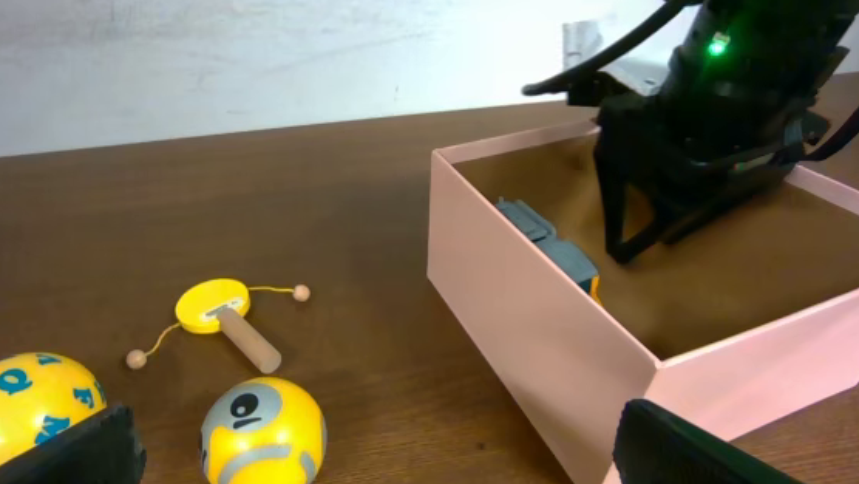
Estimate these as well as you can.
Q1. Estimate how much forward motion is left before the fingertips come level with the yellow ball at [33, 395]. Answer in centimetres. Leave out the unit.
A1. 10.1

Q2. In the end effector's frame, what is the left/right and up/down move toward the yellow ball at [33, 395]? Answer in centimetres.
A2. 15.7 to the left; 8.4 down

